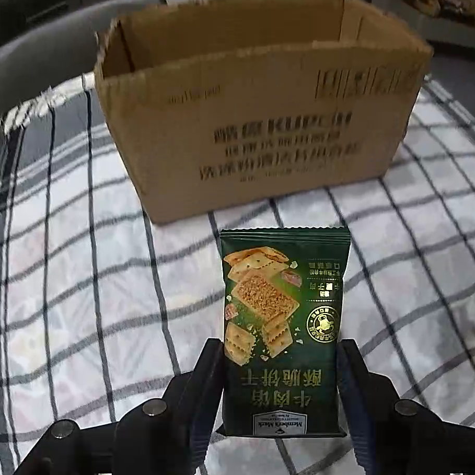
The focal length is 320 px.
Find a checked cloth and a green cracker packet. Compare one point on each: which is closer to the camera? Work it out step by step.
Checked cloth: pixel (88, 303), depth ≈ 24.3 cm
Green cracker packet: pixel (282, 313), depth ≈ 11.7 cm
Compare the depths: 11.7 < 24.3
Closer to the camera: green cracker packet
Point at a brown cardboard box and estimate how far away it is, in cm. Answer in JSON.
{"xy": [230, 101], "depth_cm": 18.0}
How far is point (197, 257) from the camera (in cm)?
26.6
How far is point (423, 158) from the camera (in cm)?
33.2
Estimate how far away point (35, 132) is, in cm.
33.9
